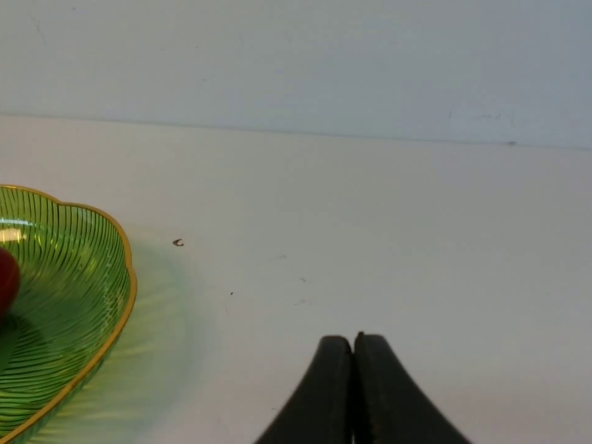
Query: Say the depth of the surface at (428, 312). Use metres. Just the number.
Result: 0.358
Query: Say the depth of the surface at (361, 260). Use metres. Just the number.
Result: 0.405
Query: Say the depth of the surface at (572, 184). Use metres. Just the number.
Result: 0.502
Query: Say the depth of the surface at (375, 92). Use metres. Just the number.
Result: 0.563
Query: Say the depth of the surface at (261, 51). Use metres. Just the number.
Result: 0.551
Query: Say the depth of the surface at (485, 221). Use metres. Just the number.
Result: 0.448
